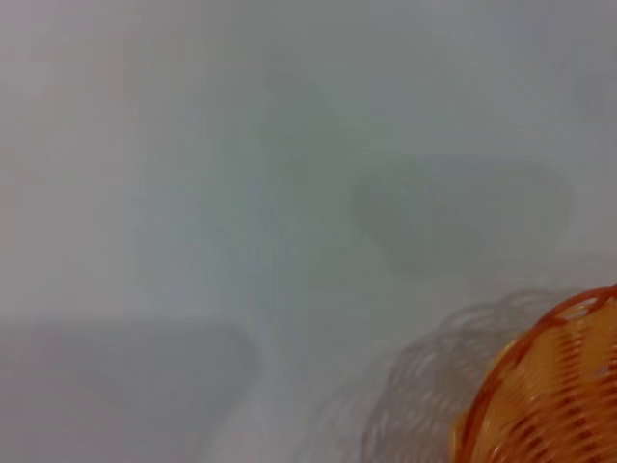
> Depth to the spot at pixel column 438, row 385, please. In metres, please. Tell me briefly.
The spot at pixel column 438, row 385 sits 0.231 metres from the camera.
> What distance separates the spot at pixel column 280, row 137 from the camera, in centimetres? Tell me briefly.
The spot at pixel column 280, row 137 has a depth from the camera of 26.4 centimetres.
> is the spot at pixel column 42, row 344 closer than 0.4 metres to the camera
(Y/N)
Y
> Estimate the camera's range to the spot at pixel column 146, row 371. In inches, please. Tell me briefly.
Looking through the camera, the spot at pixel column 146, row 371 is about 8.1 inches away.
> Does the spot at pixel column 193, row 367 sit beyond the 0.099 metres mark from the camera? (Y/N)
Y
